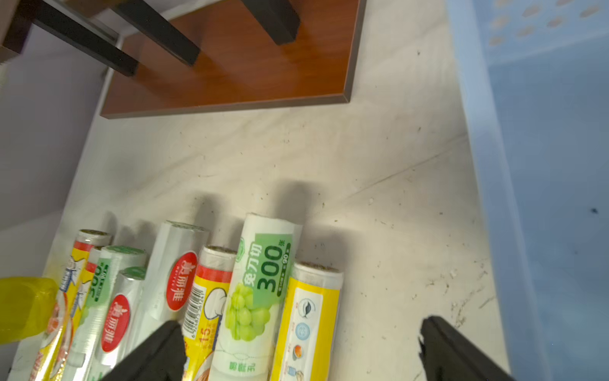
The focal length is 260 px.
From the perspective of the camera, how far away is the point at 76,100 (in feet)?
1.830

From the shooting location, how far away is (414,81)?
214 mm

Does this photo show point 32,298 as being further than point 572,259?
Yes

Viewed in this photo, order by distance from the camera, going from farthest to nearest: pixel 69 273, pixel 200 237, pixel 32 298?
pixel 32 298, pixel 69 273, pixel 200 237

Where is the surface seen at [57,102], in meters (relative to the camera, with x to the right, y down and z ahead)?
(-0.525, -0.174, 0.532)

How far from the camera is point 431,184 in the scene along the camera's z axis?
0.625 feet

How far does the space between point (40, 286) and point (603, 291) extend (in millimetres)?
664

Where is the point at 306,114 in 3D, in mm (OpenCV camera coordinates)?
(2, -72, 260)

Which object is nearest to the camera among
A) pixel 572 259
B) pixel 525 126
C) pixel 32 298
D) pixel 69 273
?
pixel 572 259

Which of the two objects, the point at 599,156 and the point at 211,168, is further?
the point at 211,168

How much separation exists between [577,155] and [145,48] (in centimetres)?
55.6

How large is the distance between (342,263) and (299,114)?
14.4cm

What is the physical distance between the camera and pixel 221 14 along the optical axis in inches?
13.53

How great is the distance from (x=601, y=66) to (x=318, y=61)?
0.647 ft

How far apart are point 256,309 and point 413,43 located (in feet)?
0.787

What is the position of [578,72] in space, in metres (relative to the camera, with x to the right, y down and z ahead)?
(0.174, -0.070, 0.165)

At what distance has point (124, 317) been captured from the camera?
0.260 metres

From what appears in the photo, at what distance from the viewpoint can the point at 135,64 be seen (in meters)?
0.431

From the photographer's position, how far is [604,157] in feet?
0.492

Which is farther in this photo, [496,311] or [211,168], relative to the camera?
[211,168]

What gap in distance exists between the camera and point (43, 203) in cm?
52.0

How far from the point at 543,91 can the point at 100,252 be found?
0.464m

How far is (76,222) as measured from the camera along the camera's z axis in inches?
17.61
